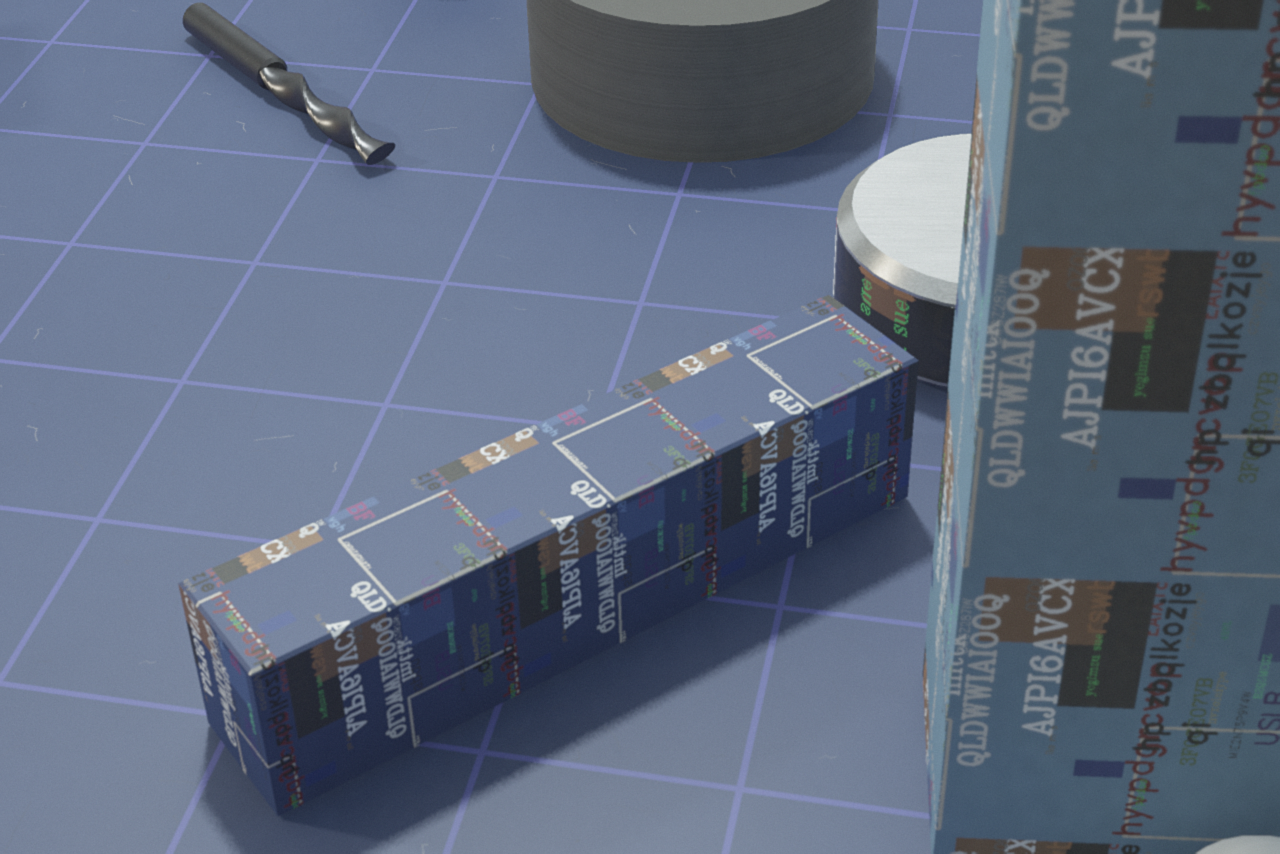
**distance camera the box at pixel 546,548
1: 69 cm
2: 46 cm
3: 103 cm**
2

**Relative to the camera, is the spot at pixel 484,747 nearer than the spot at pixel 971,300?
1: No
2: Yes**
1

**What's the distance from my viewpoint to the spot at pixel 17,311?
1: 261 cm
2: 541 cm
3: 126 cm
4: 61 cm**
4

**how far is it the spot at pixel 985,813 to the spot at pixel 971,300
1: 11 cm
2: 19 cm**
1

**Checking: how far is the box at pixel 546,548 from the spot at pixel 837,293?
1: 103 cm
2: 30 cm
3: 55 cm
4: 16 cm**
4

